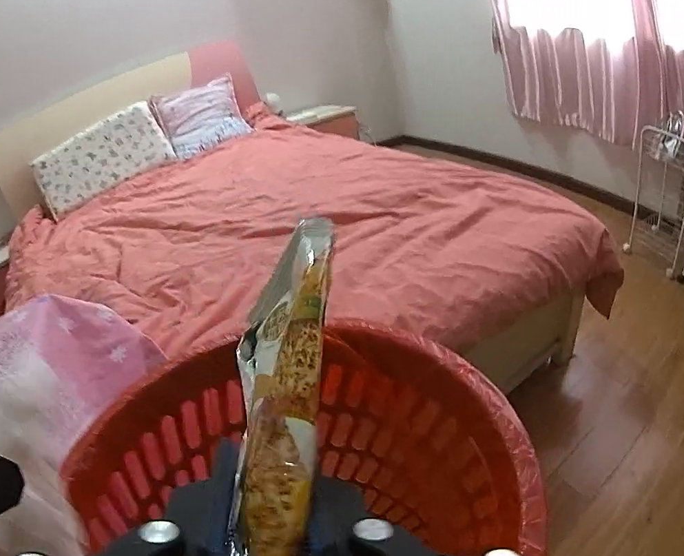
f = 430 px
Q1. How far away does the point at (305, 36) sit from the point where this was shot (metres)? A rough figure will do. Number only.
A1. 2.42

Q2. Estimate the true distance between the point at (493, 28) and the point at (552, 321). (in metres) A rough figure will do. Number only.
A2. 1.86

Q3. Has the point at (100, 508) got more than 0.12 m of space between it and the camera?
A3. Yes.

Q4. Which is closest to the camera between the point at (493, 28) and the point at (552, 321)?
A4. point at (552, 321)

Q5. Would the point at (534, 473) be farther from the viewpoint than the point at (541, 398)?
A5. No.

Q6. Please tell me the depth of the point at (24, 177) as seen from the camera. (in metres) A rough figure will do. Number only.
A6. 1.68

